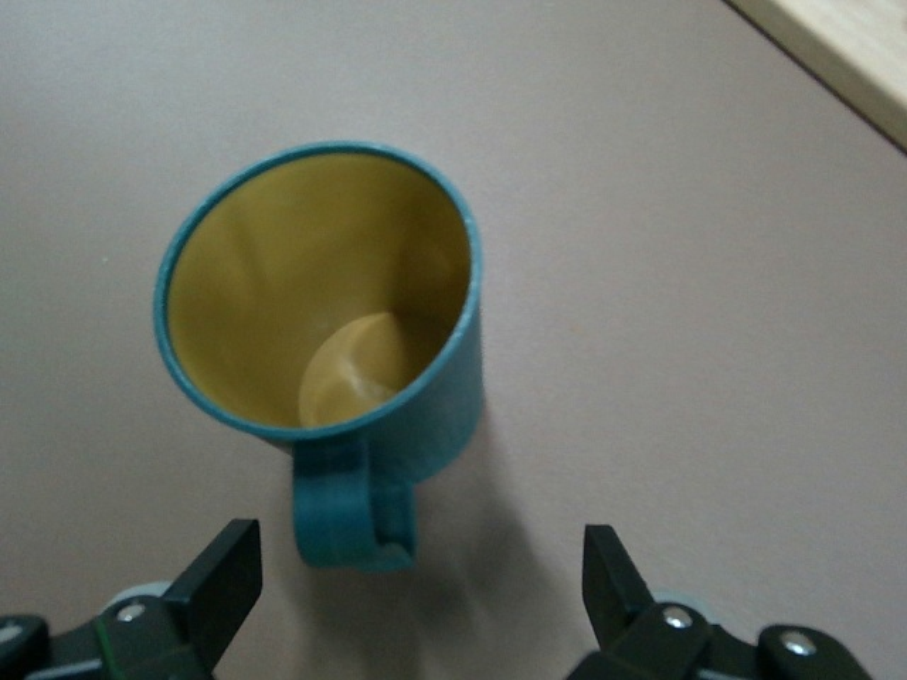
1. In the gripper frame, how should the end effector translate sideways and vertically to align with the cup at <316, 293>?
Left by 0.041 m and up by 0.078 m.
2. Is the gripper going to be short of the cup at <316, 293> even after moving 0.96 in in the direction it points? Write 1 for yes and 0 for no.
1
